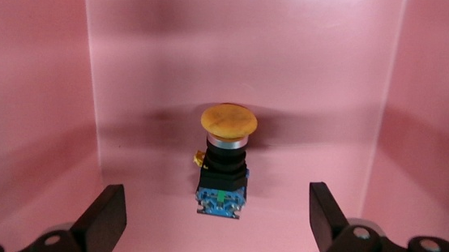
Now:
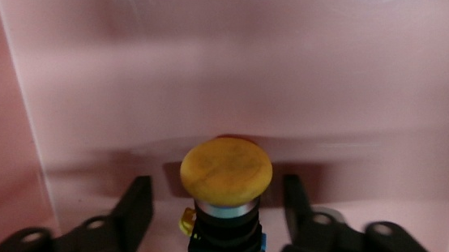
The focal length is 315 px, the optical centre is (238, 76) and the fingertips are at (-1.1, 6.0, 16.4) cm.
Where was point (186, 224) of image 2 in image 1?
[199, 159]
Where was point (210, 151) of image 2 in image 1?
[219, 110]
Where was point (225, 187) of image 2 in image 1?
[229, 127]
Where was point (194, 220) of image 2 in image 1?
[203, 157]
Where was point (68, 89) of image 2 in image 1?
[123, 67]
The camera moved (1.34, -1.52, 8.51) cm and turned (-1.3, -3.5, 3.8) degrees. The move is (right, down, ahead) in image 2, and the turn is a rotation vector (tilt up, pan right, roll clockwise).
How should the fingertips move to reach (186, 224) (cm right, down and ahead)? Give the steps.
In image 1: (199, 159)
Lens distortion: small
With the camera's turn undone = (199, 159) rotated by (1.3, 3.5, -3.8) degrees = (224, 153)
Disparity in y = 153 - 224 = -71 px
Pixels from centre = 153 - 76 = 77 px
Depth = (focal length * move down - pixels from centre * move ahead) / disparity = (315 * (-1.52) - 77 * 8.51) / (-71) = (-478.8 - 655.27) / (-71) = -1134.07 / (-71) = 16.0 cm
Right of the camera = (x - centre x) * depth / focal length = (186 - 238) * 16.0 / 315 = -2.6 cm
Down from the camera = (y - centre y) * depth / focal length = (224 - 76) * 16.0 / 315 = 7.5 cm
Offset = (right, down, depth) - fingertips = (-2.6, 7.5, 16.0) - (-1.1, 6.0, 16.4) = (-1.5, 1.5, -0.4) cm
Is that point where the fingertips would close? maybe
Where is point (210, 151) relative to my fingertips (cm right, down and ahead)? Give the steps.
In image 1: (219, 110)
Lens distortion: small
With the camera's turn undone = (219, 110) rotated by (1.3, 3.5, -3.8) degrees = (240, 103)
Disparity in y = 103 - 151 = -48 px
Pixels from centre = 103 - 76 = 27 px
Depth = (focal length * move down - pixels from centre * move ahead) / disparity = (315 * (-1.52) - 27 * 8.51) / (-48) = (-478.8 - 229.77) / (-48) = -708.57 / (-48) = 14.8 cm
Right of the camera = (x - centre x) * depth / focal length = (210 - 238) * 14.8 / 315 = -1.3 cm
Down from the camera = (y - centre y) * depth / focal length = (151 - 76) * 14.8 / 315 = 3.5 cm
Offset = (right, down, depth) - fingertips = (-1.3, 3.5, 14.8) - (-1.1, 6.0, 16.4) = (-0.2, -2.5, -1.6) cm
Is that point where the fingertips would close? no
